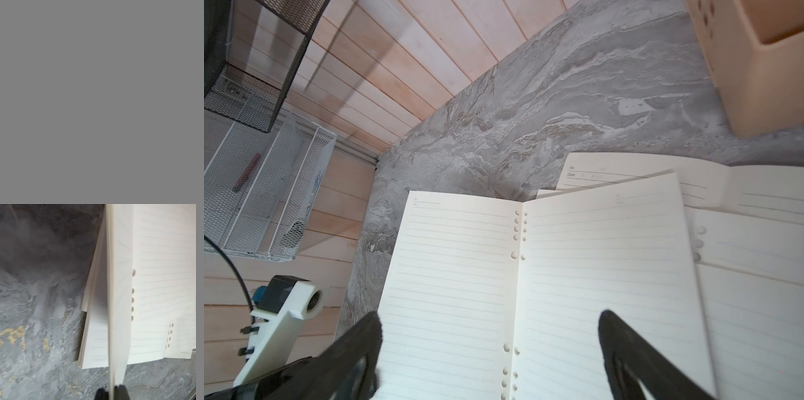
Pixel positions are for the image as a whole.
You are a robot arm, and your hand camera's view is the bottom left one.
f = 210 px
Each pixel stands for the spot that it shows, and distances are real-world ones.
**Question:** Calculate the distance from the point at x=134, y=389 to the point at x=23, y=324. Use a full sentence.
**Answer:** The 3D distance between the point at x=134, y=389 and the point at x=23, y=324 comes to 0.185 m.

**Question:** what depth is the point at x=1, y=207 at
Use a full sentence.
**Answer:** The estimated depth of the point at x=1, y=207 from the camera is 0.143 m.

**Question:** Depth-wise, which is further back, the point at x=107, y=375 or the point at x=23, y=324? Use a full sentence.
**Answer:** When the point at x=107, y=375 and the point at x=23, y=324 are compared by camera distance, the farther is the point at x=107, y=375.

**Question:** Find out if the point at x=20, y=365 is farther than 0.42 m from the camera
Write 1 for yes and 0 for no.
**Answer:** 0

**Question:** Could you check if the point at x=178, y=389 is closer to the camera than 0.81 m? Write 1 for yes and 0 for no.
**Answer:** 1

**Question:** Could you check if the point at x=134, y=389 is closer to the camera than 0.6 m? Write 1 for yes and 0 for no.
**Answer:** 1

**Question:** Could you estimate how far the point at x=51, y=357 is from the camera? Use a full sentence.
**Answer:** The camera is separated from the point at x=51, y=357 by 0.193 m.

